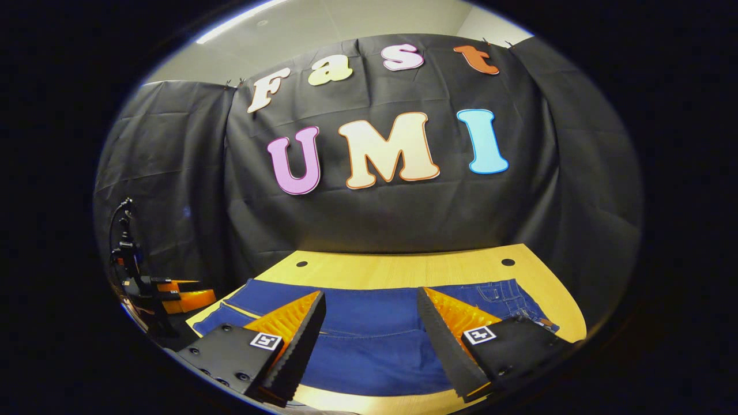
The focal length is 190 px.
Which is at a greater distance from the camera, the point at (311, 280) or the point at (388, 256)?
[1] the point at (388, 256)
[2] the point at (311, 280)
[1]
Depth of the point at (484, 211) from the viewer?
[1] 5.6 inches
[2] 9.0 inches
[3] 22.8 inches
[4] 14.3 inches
[3]
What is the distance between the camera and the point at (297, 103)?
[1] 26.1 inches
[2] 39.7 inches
[1]
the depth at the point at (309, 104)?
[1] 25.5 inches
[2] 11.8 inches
[1]
